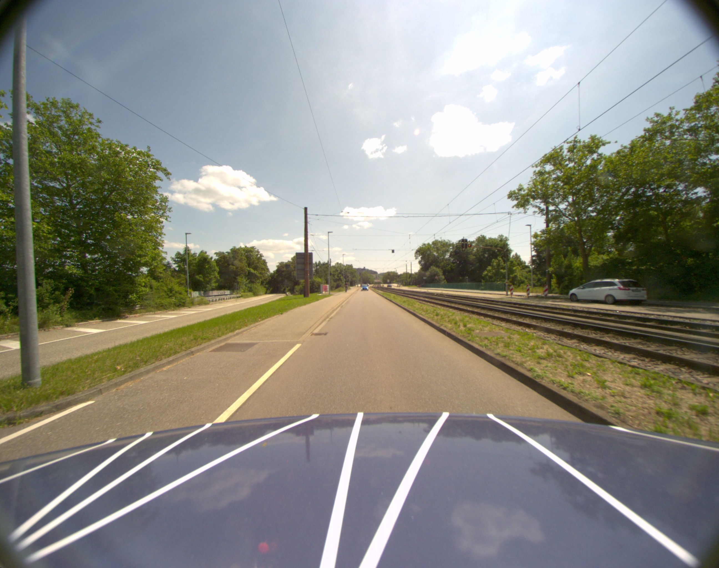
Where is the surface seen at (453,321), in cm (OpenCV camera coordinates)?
(340, 126, 930)

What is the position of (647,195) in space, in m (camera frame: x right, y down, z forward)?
(24.16, -7.71, 21.28)

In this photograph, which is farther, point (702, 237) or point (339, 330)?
point (702, 237)

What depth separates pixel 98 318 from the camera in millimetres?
16501

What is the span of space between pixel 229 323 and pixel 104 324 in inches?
516

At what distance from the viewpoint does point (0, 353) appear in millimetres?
8400

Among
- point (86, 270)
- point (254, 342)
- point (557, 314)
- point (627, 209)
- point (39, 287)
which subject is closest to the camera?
point (254, 342)

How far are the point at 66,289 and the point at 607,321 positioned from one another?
28.6 meters

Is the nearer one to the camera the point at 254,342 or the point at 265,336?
the point at 254,342

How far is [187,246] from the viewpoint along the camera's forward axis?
1193 inches

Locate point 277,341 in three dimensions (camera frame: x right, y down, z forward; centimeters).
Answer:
(-251, 164, 757)

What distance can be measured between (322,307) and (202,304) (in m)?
22.4

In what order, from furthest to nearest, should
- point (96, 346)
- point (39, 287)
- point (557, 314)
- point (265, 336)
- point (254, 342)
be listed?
point (39, 287) > point (557, 314) > point (96, 346) > point (265, 336) > point (254, 342)

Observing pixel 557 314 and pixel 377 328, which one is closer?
pixel 377 328

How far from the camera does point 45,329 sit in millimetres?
13141

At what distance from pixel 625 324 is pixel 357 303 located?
52.0 feet

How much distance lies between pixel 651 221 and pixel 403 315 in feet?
65.0

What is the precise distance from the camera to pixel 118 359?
224 inches

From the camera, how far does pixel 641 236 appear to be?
61.7ft

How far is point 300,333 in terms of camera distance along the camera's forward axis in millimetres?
8544

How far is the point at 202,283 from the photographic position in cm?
3595

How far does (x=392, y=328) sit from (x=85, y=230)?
21214mm

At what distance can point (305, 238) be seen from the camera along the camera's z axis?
103 feet
